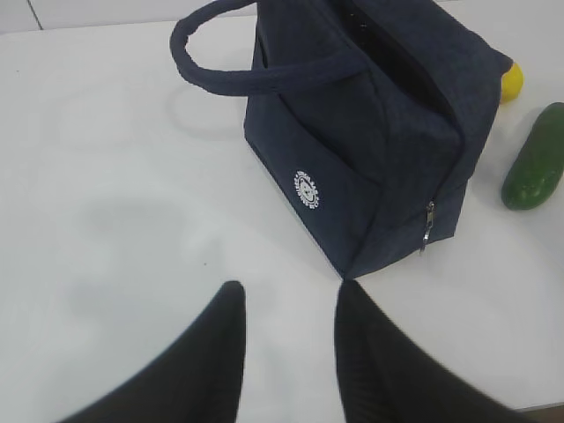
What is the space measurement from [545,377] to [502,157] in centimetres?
20.7

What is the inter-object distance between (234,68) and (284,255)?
0.248 meters

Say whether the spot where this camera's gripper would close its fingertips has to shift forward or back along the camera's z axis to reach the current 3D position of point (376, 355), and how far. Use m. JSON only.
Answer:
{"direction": "back", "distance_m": 0.039}

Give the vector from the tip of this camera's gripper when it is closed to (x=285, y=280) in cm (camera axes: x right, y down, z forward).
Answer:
(-0.1, 3.1, 21.3)

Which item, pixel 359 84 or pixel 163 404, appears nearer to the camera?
pixel 163 404

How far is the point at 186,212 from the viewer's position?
0.368 m

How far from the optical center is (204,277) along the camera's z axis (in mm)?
332

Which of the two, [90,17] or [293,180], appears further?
[90,17]

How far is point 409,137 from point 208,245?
0.625ft

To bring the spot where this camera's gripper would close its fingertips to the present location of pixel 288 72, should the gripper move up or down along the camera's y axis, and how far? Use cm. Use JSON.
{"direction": "up", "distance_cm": 9.9}

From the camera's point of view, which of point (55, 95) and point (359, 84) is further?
point (55, 95)

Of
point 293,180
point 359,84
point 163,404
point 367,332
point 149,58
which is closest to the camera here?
point 163,404

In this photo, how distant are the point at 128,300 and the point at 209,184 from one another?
0.121 meters

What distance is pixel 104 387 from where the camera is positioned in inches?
11.06

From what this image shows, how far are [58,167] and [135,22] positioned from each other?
23.4cm

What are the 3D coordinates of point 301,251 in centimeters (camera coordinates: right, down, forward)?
(1.4, 4.3, 35.0)

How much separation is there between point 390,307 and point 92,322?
21.5cm

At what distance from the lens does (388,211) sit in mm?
261

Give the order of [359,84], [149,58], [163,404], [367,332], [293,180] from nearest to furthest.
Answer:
[163,404], [367,332], [359,84], [293,180], [149,58]

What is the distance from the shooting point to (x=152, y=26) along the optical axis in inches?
20.94

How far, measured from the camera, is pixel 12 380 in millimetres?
280

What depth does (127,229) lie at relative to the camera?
0.355m

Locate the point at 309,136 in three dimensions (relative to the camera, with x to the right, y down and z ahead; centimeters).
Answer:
(1.7, -4.1, 28.5)

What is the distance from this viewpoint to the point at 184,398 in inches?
2.62

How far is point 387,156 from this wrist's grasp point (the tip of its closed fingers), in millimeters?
135

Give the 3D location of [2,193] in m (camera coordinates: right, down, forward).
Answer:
(-0.240, -0.005, 0.371)

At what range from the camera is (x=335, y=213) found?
0.296 metres
